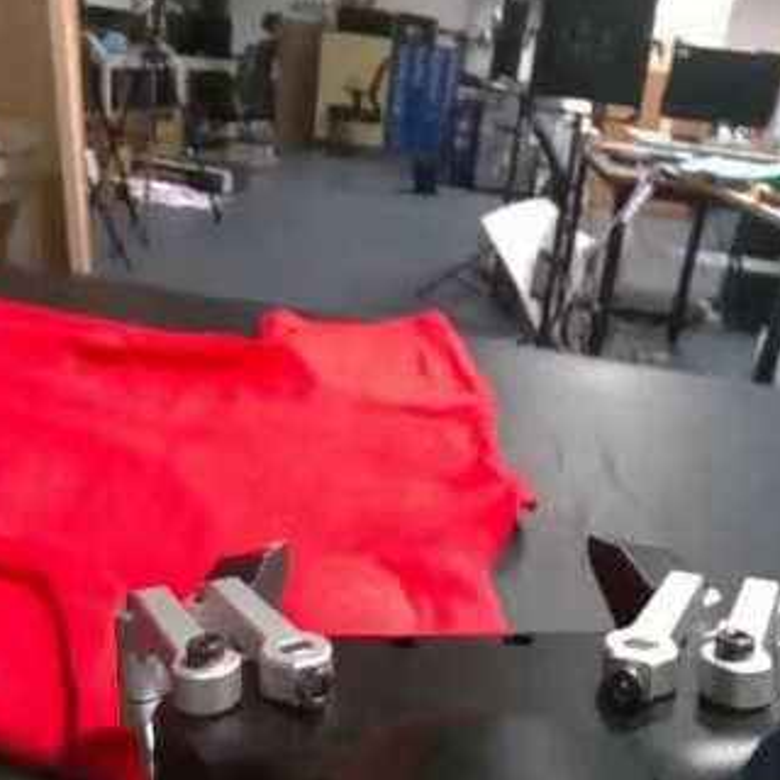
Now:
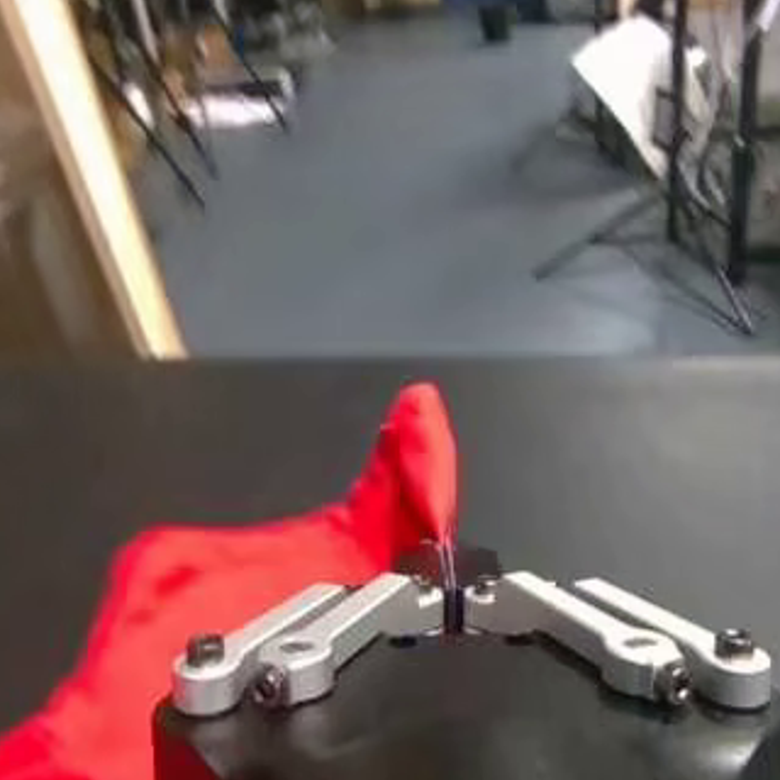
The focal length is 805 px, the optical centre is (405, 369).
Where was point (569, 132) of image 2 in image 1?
[470, 280]
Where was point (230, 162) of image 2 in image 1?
[161, 235]
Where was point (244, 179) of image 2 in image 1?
[174, 253]
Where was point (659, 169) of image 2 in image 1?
[535, 317]
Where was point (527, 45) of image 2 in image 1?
[450, 201]
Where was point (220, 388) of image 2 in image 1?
[191, 305]
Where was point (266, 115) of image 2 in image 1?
[203, 203]
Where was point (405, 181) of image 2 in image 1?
[318, 287]
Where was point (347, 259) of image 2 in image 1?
hidden
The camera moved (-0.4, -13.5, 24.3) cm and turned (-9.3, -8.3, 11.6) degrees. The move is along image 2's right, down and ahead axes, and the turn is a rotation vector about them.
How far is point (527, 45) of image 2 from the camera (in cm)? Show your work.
Same point in image 1: (450, 201)
Lens distortion: small
With the camera's turn undone = (450, 201) rotated by (9.3, 8.3, -11.6) degrees = (522, 37)
Shift in y = 37 - 45 = -8 px, too small to triangulate
Estimated depth ~ 500.5 cm
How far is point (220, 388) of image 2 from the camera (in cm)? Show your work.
Same point in image 1: (191, 305)
Lens distortion: small
With the camera's turn undone = (191, 305) rotated by (9.3, 8.3, -11.6) degrees = (287, 208)
Shift in y = 208 - 388 = -180 px
Pixels from centre = 208 - 369 = -161 px
Depth = (focal length * move down - pixels from centre * move ahead) / shift = (805 * (-13.5) - (-161) * 24.3) / (-180) = (-10867.5 - (-3912.3)) / (-180) = -6955.2 / (-180) = 38.6 cm
